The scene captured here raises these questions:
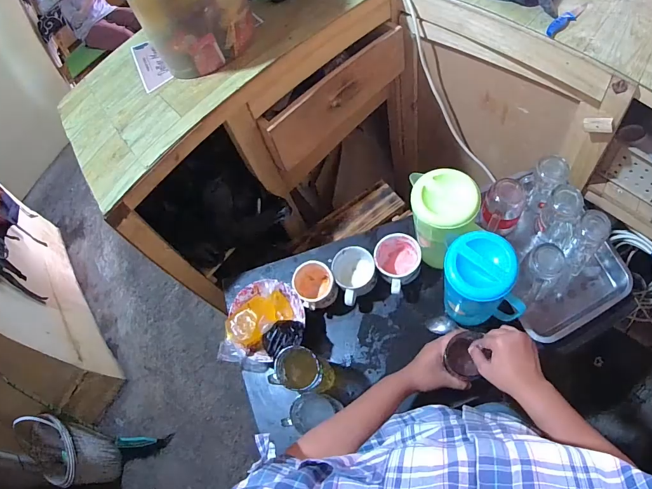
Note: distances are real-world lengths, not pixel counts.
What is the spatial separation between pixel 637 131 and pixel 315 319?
85.4cm

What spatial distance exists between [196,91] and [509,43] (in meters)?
0.645

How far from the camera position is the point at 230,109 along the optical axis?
0.694 m

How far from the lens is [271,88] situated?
0.728 meters

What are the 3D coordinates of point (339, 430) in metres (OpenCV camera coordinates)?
(0.004, 0.247, 0.483)

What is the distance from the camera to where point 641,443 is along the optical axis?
3.490 ft

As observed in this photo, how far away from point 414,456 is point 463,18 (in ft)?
2.685

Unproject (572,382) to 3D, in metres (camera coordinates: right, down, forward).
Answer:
(0.925, 0.597, 1.270)

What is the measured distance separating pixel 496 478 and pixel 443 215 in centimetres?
41.9

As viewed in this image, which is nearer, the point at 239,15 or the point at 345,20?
the point at 239,15

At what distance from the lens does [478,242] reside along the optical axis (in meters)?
0.542

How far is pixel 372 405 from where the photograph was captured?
1.717 feet

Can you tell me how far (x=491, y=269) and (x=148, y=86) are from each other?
0.761 metres

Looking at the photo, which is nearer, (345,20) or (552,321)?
(552,321)

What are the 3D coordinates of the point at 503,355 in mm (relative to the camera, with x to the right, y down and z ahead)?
(228, 156, 473)

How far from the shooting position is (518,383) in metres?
0.450

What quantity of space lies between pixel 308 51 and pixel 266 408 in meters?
0.704

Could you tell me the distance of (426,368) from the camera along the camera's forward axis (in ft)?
1.926

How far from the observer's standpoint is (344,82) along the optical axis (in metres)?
0.808

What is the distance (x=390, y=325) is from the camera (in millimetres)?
739
